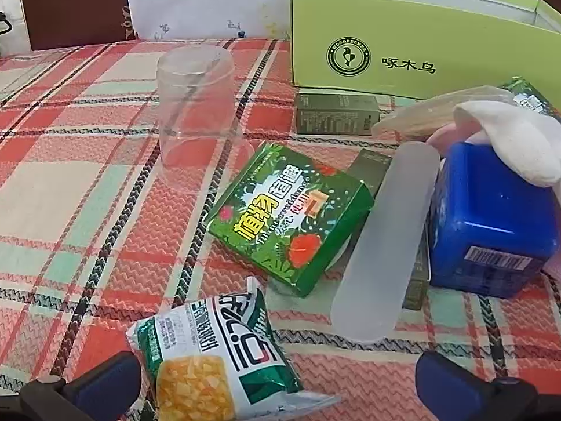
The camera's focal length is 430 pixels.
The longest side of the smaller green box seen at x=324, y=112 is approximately 6.0 cm.
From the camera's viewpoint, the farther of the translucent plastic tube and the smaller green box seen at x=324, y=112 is the smaller green box.
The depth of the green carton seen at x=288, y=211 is 21.0 cm.
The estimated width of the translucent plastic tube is 2.7 cm.
